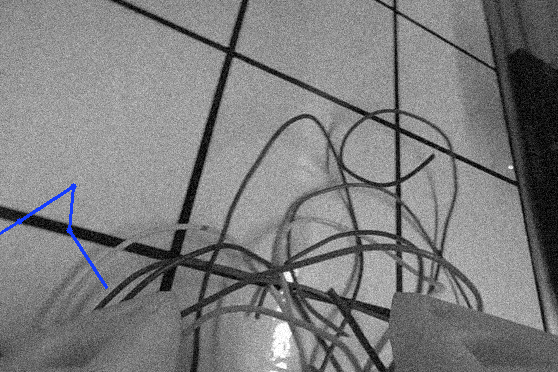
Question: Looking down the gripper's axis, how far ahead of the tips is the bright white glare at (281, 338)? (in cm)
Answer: 3.1 cm

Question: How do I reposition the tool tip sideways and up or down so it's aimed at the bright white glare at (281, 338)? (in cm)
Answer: left: 0.1 cm, down: 4.7 cm

